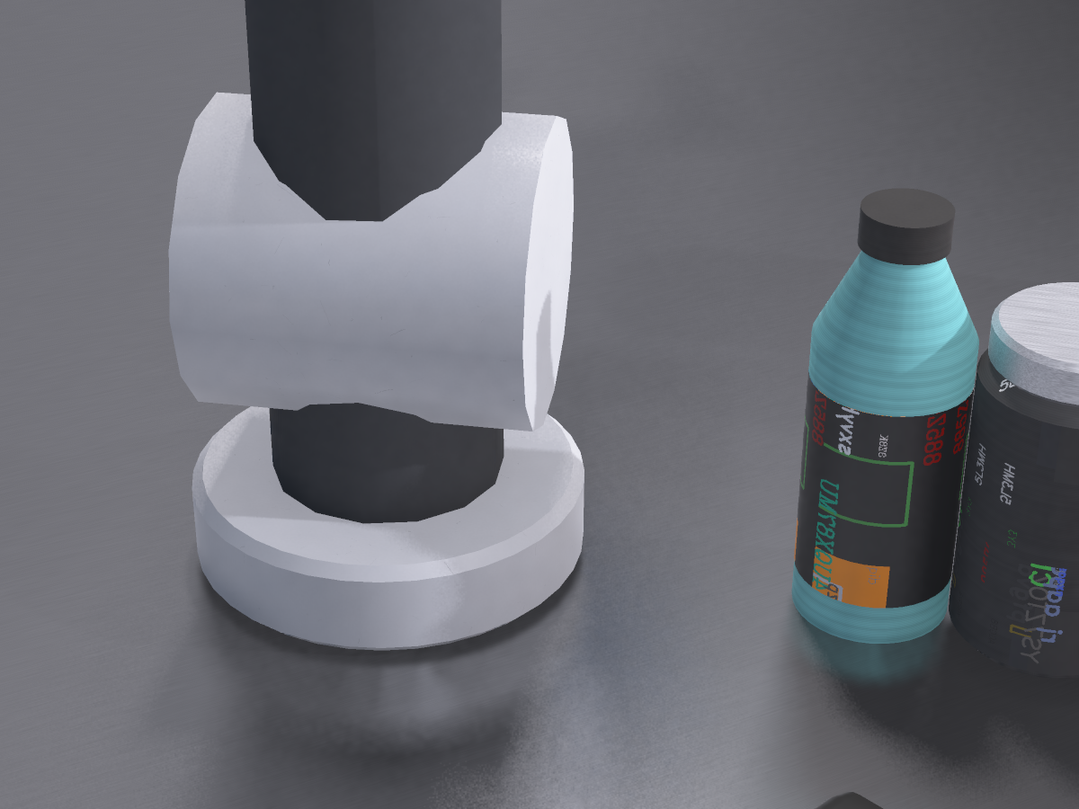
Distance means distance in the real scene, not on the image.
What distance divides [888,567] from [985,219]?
35.3 cm

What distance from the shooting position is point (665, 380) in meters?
0.911

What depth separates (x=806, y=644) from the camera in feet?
2.471

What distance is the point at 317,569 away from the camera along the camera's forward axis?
733 mm

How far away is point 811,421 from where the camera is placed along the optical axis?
0.732 metres

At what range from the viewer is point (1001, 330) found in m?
0.697

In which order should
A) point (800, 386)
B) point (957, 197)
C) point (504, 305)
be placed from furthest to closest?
1. point (957, 197)
2. point (800, 386)
3. point (504, 305)

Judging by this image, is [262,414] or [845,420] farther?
[262,414]

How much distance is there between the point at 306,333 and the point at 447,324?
4.7 centimetres

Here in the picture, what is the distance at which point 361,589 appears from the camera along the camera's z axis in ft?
2.401

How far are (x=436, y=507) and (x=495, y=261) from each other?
10.7cm

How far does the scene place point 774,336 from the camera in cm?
94.5

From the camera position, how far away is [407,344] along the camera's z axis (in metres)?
0.701

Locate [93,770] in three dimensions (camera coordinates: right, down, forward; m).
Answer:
(-0.141, 0.116, 0.694)

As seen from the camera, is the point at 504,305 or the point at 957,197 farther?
the point at 957,197

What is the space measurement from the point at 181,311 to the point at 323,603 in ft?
0.360

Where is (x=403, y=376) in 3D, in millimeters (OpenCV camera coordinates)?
(-44, -9, 711)

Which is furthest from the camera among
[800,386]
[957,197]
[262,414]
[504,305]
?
[957,197]

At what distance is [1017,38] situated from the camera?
4.118 ft

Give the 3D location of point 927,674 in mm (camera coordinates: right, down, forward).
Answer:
(131, 91, 739)

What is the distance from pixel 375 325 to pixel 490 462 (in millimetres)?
89

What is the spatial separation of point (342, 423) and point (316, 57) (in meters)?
0.130

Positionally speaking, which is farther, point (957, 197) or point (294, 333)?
point (957, 197)
